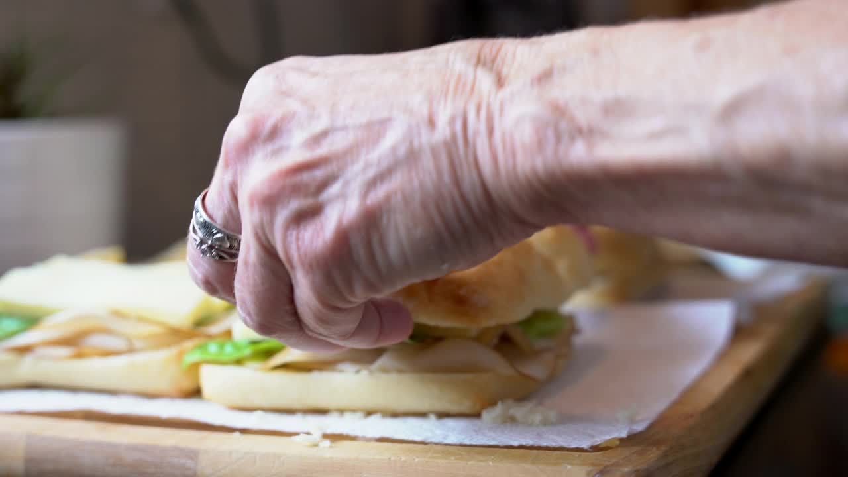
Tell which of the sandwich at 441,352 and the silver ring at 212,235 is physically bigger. The sandwich
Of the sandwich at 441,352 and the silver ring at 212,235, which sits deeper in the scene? The sandwich
